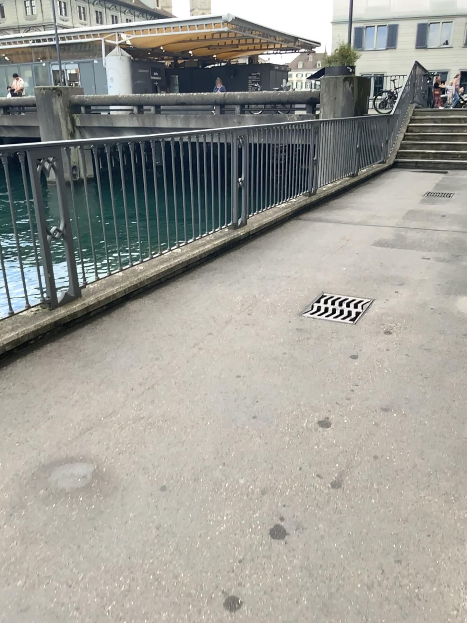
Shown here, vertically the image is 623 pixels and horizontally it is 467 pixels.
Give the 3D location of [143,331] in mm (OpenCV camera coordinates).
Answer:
(-572, 169, 3336)

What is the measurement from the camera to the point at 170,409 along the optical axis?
2.45 meters

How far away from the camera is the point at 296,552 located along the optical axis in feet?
5.40

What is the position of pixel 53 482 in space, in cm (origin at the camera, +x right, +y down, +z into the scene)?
(-68, 67, 197)

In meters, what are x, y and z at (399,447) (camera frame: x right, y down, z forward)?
(0.69, 0.59, 2.14)

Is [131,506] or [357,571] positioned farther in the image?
[131,506]

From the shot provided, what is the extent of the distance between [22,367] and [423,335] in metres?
2.38

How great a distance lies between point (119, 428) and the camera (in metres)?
2.30

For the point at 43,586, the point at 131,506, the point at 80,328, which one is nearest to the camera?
the point at 43,586

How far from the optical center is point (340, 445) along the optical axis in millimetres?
2166

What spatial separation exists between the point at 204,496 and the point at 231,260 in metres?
3.18

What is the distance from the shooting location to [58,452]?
2137 millimetres

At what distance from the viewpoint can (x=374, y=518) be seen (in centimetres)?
178

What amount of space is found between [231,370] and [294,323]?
0.78 m

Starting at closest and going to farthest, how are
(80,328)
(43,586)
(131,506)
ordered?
(43,586)
(131,506)
(80,328)

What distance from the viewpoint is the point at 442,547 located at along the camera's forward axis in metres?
1.65

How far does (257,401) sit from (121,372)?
0.79m

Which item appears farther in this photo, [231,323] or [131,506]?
[231,323]

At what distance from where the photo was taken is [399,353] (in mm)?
3002

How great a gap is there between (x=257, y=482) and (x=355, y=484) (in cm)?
36

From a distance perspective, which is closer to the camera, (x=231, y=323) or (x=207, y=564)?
(x=207, y=564)

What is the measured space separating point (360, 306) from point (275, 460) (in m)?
1.91

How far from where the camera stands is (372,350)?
3.05 m
